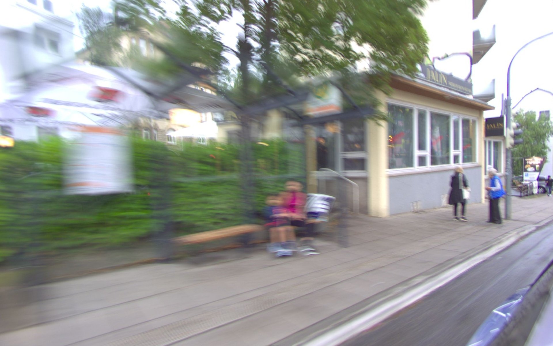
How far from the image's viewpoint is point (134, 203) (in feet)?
13.9

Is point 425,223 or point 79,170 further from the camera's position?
point 425,223

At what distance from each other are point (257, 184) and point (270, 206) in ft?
2.49

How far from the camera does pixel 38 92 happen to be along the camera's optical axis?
6.27 meters

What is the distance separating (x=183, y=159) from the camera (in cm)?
454

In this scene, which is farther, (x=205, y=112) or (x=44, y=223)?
(x=205, y=112)

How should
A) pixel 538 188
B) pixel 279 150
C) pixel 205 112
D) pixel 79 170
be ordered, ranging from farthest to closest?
1. pixel 538 188
2. pixel 205 112
3. pixel 279 150
4. pixel 79 170

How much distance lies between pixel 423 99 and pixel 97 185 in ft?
34.9

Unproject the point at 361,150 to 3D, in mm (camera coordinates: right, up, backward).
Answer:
(2794, 577, -9045)

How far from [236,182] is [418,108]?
27.1 feet

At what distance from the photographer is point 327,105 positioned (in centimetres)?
589

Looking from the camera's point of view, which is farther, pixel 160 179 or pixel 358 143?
pixel 358 143

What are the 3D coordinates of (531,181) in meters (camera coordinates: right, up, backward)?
(22.32, -0.98, -24.65)

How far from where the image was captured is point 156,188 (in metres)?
4.20

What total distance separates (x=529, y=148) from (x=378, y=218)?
54068mm

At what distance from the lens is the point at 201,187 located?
15.5ft

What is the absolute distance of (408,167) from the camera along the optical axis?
392 inches

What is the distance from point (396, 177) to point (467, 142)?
323 inches

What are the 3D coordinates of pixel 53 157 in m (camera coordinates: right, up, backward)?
(-2.81, 0.15, -3.67)

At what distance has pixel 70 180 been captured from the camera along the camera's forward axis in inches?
141

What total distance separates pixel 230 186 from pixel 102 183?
194cm

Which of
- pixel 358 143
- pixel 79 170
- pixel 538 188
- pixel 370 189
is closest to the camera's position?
pixel 79 170

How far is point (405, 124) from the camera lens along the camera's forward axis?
34.7 feet
